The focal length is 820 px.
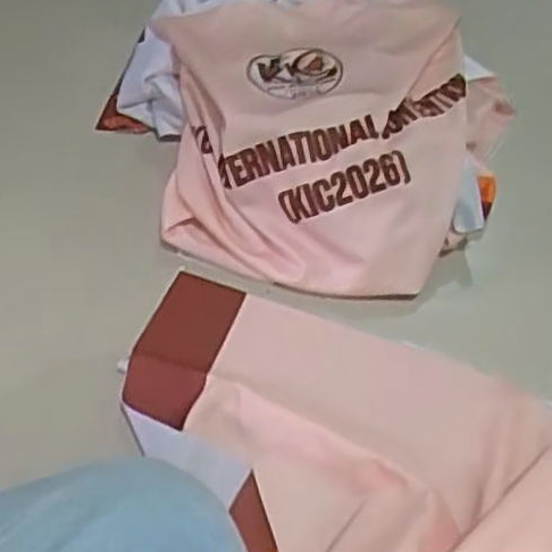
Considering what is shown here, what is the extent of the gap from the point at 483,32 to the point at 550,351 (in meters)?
0.343

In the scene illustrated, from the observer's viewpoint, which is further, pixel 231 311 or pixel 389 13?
pixel 389 13

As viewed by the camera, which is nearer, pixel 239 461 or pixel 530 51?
pixel 239 461

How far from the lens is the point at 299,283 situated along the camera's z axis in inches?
21.87

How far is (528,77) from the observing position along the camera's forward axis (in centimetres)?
71.4

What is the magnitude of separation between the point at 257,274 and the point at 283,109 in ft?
0.381

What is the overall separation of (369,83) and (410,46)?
9.0cm

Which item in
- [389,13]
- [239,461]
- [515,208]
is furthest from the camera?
[389,13]

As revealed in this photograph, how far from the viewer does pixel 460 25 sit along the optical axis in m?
0.729

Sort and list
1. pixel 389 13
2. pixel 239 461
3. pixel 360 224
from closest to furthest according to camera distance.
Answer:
pixel 239 461, pixel 360 224, pixel 389 13

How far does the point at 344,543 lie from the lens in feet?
1.438

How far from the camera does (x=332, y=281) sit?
0.551 meters

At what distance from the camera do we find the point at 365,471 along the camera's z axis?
473 mm

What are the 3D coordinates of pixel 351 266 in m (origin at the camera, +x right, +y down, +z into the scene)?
(0.050, -0.007, 0.547)

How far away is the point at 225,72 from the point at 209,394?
248 millimetres

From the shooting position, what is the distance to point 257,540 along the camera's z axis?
17.24 inches

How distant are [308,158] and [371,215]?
0.187ft

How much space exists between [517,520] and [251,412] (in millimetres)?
161

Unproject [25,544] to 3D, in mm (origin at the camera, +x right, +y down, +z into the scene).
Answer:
(-102, 109, 337)

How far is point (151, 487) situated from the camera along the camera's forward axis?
357 mm

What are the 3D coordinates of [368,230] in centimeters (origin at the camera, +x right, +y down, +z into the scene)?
(6.1, -3.1, 54.4)

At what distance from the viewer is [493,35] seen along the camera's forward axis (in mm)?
745

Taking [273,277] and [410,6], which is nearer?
[273,277]
